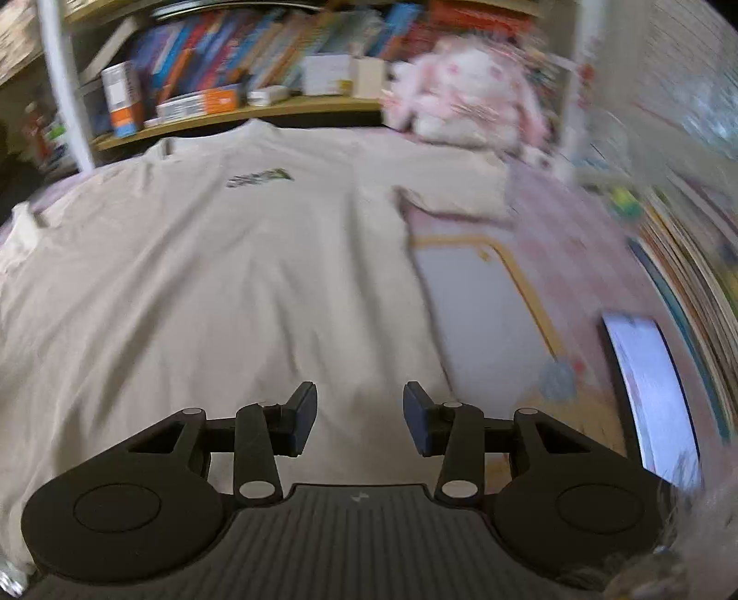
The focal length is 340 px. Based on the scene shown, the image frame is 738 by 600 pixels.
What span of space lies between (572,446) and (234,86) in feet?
2.088

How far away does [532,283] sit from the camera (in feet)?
0.864

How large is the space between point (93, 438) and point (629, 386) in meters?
0.366

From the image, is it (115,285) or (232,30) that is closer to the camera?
(115,285)

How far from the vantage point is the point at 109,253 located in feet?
0.950

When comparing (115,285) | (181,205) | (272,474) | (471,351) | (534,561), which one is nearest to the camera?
(534,561)

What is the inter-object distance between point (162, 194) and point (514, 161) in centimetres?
48.2

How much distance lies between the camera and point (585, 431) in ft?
0.575

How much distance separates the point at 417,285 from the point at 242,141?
1.226 ft

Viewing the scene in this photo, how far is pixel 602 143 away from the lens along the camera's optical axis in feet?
1.202

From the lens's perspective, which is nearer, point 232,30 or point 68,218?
point 68,218

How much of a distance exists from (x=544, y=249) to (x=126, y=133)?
26.35 inches

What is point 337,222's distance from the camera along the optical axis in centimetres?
30.8

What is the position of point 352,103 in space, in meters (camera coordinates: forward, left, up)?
(0.488, 0.009, 0.331)

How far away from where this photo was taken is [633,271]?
0.281 m

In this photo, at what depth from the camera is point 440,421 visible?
0.298ft

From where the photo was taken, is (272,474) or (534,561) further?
(272,474)

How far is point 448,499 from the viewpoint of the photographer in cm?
5.3

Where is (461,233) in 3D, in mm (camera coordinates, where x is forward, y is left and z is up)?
(306, -96, 70)

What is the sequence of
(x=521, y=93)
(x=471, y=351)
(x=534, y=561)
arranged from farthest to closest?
(x=521, y=93) > (x=471, y=351) > (x=534, y=561)

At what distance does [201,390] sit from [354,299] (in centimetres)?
12.1

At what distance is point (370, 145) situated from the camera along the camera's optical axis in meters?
0.445

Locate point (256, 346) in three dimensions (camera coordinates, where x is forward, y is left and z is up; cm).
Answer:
(21.8, 6.6, -2.5)
